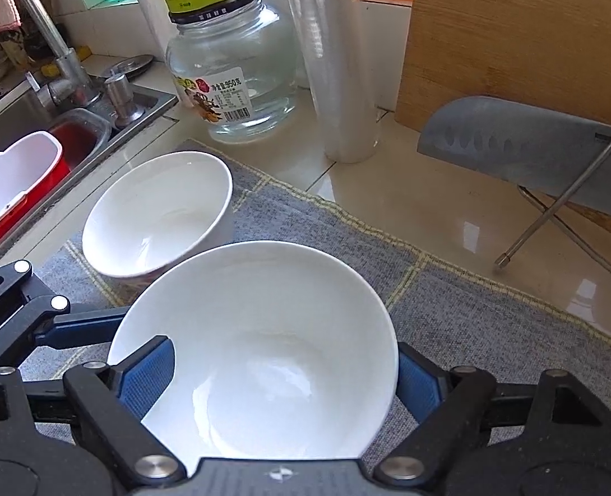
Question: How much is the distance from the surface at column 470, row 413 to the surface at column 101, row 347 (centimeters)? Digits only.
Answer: 25.9

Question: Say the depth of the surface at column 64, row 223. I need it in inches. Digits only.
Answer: 14.4

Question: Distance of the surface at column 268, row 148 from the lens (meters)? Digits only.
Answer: 0.365

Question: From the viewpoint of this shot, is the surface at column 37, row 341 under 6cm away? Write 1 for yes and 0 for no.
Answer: 0

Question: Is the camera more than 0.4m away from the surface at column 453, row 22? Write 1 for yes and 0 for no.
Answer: 0

